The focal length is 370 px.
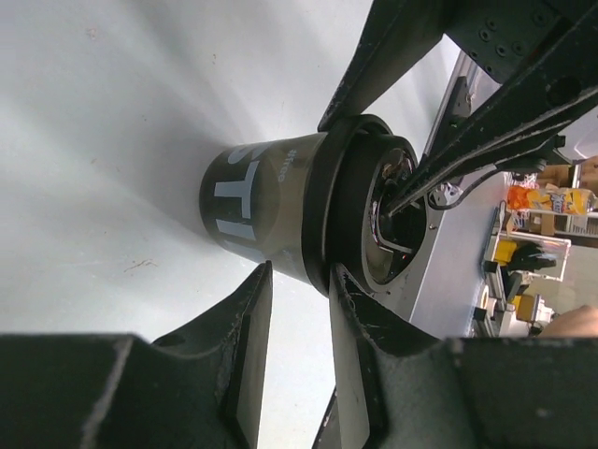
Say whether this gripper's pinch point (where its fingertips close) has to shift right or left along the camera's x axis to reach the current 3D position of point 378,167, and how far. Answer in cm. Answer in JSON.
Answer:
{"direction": "right", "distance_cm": 3.1}

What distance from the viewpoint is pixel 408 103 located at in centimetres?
41.8

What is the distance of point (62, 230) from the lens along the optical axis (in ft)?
0.507

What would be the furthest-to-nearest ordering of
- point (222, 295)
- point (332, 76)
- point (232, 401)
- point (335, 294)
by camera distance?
point (332, 76) > point (222, 295) > point (335, 294) > point (232, 401)

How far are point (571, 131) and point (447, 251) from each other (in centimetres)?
25.5

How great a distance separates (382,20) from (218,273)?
161 mm

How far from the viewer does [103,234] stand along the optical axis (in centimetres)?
16.8

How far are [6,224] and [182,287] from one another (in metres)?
0.089

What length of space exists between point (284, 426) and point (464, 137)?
271 mm

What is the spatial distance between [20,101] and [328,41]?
218mm

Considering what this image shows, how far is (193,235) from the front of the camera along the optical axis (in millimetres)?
208

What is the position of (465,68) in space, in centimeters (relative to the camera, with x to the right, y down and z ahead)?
(25.3, -24.5, 56.1)

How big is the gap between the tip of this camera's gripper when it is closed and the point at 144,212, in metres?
0.088

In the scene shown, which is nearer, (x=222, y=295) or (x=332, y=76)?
(x=222, y=295)

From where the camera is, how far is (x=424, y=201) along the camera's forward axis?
182mm

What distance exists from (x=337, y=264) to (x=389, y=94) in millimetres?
294

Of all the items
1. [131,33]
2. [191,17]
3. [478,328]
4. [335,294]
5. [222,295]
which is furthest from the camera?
[478,328]

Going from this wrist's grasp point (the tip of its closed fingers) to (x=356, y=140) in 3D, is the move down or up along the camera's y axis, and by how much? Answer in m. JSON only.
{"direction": "up", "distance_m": 0.052}

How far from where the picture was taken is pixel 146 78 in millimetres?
175

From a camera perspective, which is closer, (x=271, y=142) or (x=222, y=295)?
(x=271, y=142)

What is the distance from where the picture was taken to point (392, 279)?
6.61 inches

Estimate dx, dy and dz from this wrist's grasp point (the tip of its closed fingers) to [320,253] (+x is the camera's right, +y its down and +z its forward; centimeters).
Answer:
(0.9, -0.8, -0.8)

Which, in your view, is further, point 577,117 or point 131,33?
point 131,33

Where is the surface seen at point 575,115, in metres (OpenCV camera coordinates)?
(0.106, -0.043, 0.141)

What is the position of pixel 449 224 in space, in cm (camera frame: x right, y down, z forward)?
(24.0, -0.5, 59.1)

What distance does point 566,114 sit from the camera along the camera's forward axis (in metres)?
0.141

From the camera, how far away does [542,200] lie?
3.318 feet
